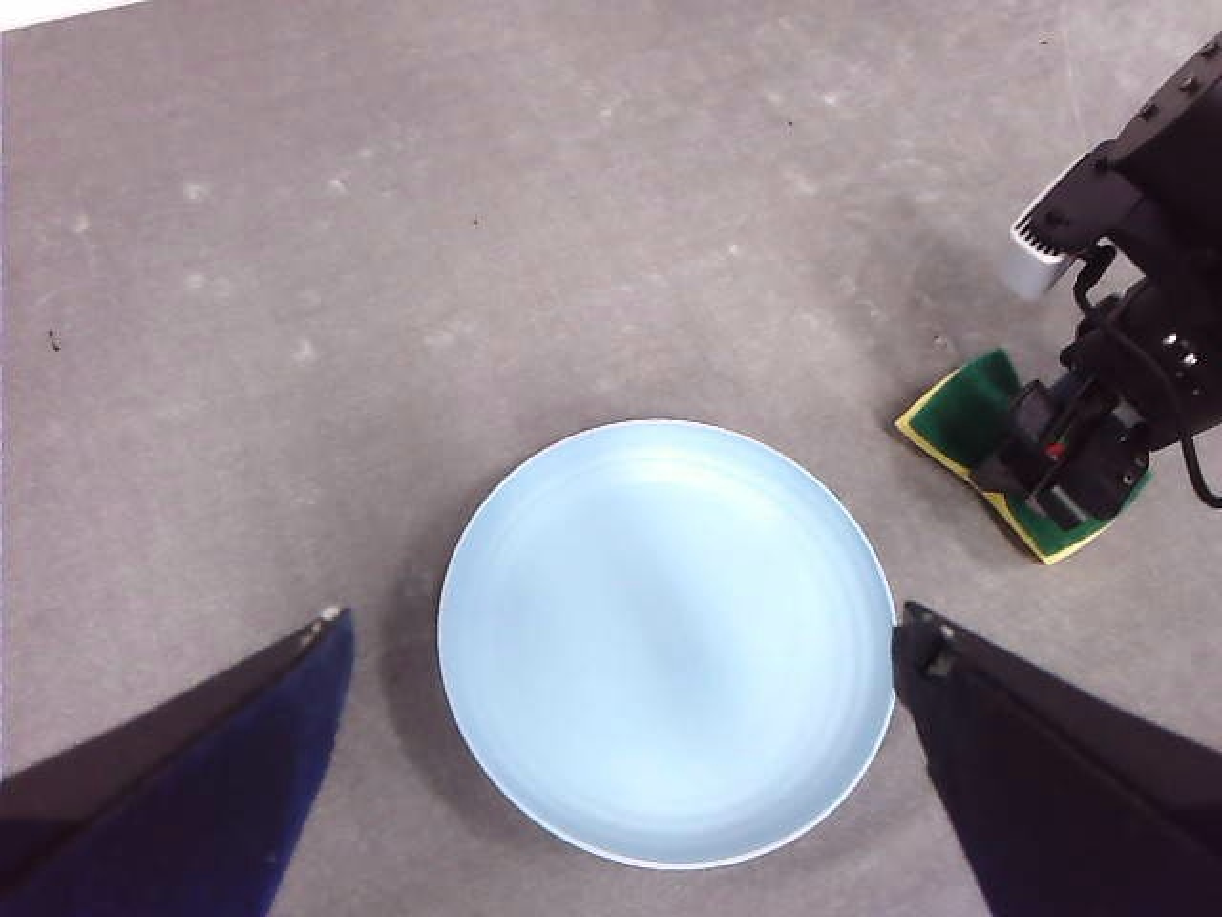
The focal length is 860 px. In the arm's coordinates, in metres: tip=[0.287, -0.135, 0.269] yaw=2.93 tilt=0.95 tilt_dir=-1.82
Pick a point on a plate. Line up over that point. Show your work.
Plate: at (667, 640)
Going straight down, the gripper lands at: (599, 888)
Offset right in the picture ≈ 0.030 m
Offset up in the picture ≈ 0.098 m
Picture right, in the arm's axes = (cos(yaw), sin(yaw)) = (cos(2.93), sin(2.93)) = (-0.978, 0.210)
Picture up, in the arm's axes = (-sin(yaw), cos(yaw)) = (-0.210, -0.978)
Move = offset right × picture right + offset up × picture up = 0.030 × (-0.978, 0.210) + 0.098 × (-0.210, -0.978) = (-0.050, -0.090) m
New position = tip + move = (0.287, -0.135) + (-0.050, -0.090) = (0.237, -0.225) m
Length of the move = √((-0.050)² + (-0.090)²) = 0.103 m
Lined up before moving (within 0.02 m)? 0.103 ≥ 0.02, so no
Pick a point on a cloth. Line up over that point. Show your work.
Cloth: at (965, 405)
Going straight down, the gripper lands at: (599, 888)
Offset right in the picture ≈ 0.180 m
Offset up in the picture ≈ 0.210 m
Picture right, in the arm's axes = (cos(yaw), sin(yaw)) = (cos(2.93), sin(2.93)) = (-0.978, 0.210)
Picture up, in the arm's axes = (-sin(yaw), cos(yaw)) = (-0.210, -0.978)
Move = offset right × picture right + offset up × picture up = 0.180 × (-0.978, 0.210) + 0.210 × (-0.210, -0.978) = (-0.220, -0.168) m
New position = tip + move = (0.287, -0.135) + (-0.220, -0.168) = (0.067, -0.303) m
Length of the move = √((-0.220)² + (-0.168)²) = 0.277 m
Lined up before moving (within 0.02 m)? 0.277 ≥ 0.02, so no
